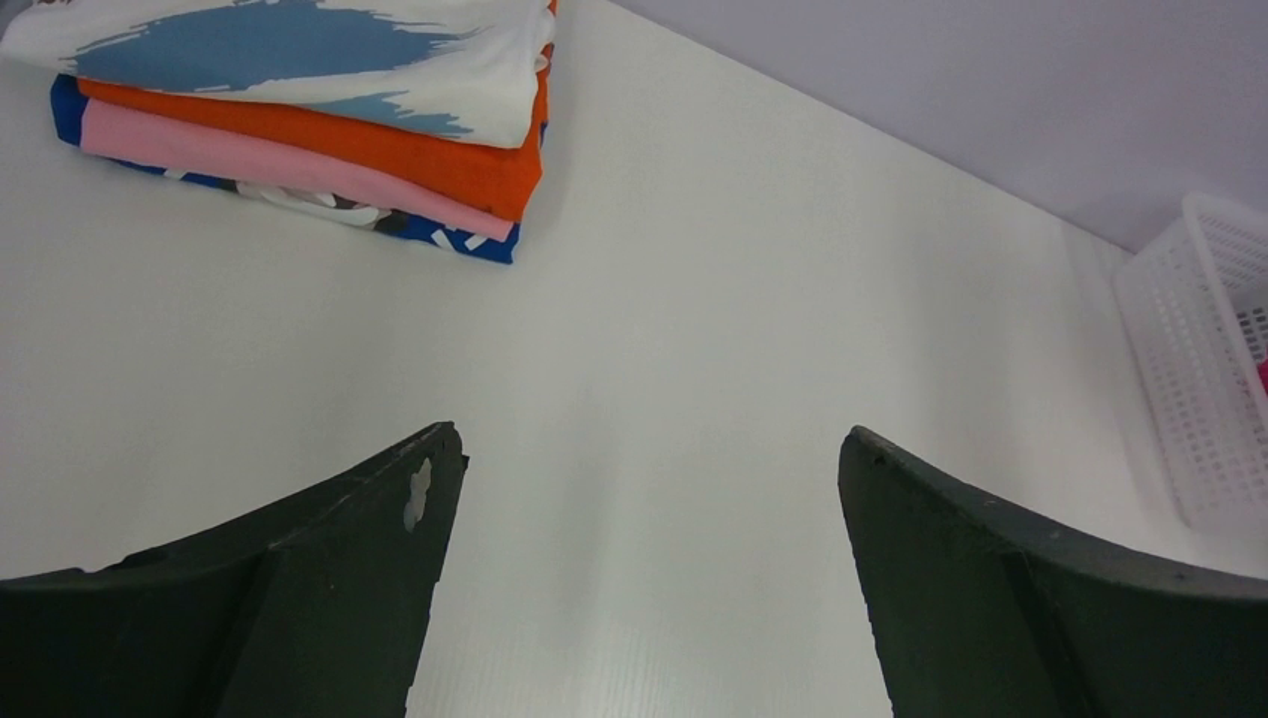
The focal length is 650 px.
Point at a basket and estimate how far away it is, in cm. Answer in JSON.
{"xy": [1210, 359], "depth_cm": 58.1}
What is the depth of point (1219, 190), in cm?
64.8
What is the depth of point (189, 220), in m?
0.36
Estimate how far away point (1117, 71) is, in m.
0.55
